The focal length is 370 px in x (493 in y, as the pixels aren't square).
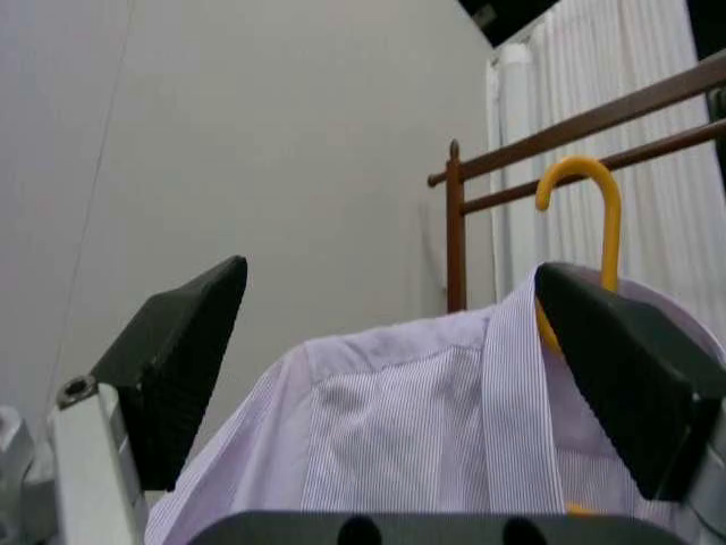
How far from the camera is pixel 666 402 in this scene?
0.077 metres

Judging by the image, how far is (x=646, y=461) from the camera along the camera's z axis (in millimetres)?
82

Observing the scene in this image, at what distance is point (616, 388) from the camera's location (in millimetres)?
90

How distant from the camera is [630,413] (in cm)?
8.6

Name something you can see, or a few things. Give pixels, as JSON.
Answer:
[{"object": "hanger hook", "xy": [613, 221]}, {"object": "shoulder", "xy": [399, 345]}]

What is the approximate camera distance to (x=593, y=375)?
9.9 cm

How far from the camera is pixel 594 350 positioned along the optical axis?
0.098m
